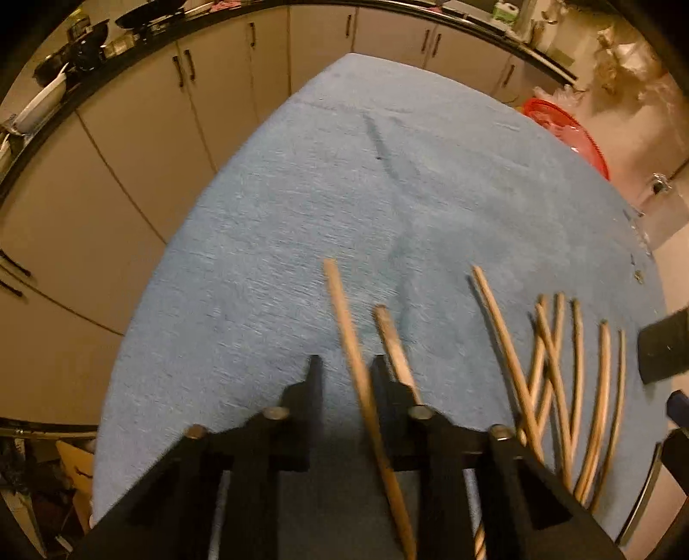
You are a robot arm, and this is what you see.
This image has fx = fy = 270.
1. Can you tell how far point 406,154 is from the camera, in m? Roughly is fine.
0.18
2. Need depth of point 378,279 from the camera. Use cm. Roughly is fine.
14
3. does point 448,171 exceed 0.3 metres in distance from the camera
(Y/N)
N
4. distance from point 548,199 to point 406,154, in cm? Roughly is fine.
16
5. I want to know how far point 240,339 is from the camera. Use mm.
120
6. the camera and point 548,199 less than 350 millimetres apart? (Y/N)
Y
